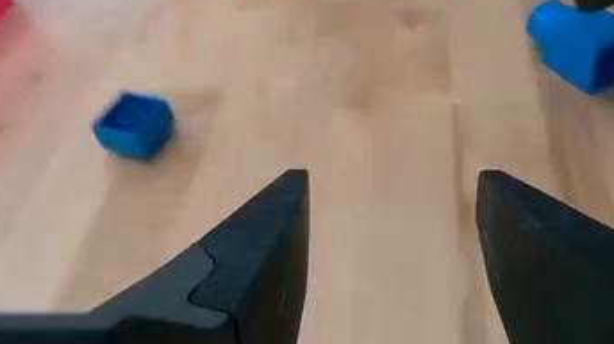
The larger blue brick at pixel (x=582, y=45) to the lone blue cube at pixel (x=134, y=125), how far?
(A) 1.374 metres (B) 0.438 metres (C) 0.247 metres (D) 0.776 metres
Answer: C
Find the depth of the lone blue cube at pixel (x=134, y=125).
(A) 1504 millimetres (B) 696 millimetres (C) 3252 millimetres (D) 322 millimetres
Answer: D
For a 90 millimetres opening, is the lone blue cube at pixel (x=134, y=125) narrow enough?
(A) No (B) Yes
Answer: B
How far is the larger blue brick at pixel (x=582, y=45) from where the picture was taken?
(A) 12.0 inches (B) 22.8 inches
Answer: A
